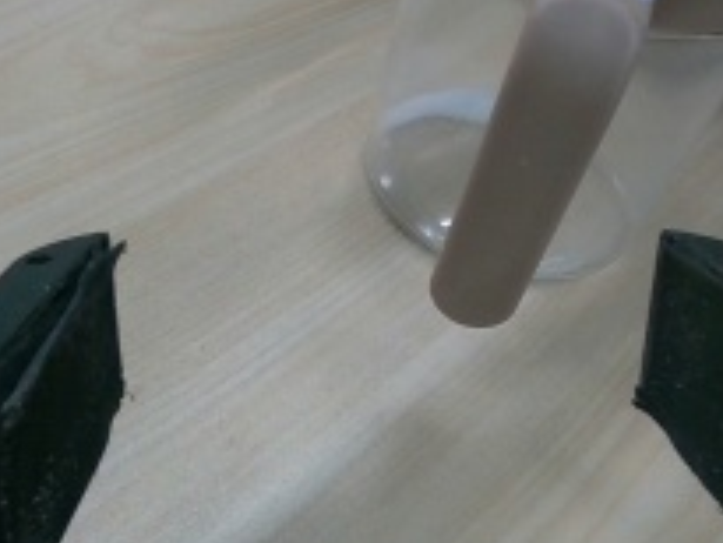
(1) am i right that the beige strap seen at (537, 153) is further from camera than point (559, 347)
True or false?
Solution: false
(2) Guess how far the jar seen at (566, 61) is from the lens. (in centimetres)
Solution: 12 centimetres
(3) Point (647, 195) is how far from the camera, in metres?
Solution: 0.19 metres
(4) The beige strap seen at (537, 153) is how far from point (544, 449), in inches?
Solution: 3 inches
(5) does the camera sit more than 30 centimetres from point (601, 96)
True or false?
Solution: false
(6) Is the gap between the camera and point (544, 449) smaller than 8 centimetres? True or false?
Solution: false
